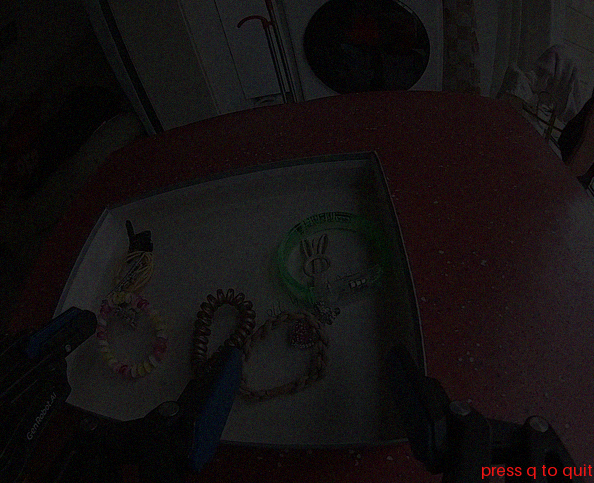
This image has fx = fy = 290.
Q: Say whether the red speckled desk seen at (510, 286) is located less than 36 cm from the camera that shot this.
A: Yes
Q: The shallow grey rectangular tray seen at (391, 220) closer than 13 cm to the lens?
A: No
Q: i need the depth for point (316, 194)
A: About 25.5 cm
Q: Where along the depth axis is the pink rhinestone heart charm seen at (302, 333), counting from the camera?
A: About 16.4 cm
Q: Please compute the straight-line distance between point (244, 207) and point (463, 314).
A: About 20.2 cm
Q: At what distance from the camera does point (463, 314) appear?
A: About 15.9 cm
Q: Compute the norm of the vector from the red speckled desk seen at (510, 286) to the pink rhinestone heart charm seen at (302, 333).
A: About 14.8 cm
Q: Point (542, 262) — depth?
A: About 16.6 cm
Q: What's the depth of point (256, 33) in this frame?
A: About 97.4 cm
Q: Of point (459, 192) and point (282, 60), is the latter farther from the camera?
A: Yes
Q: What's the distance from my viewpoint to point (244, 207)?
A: About 26.5 cm
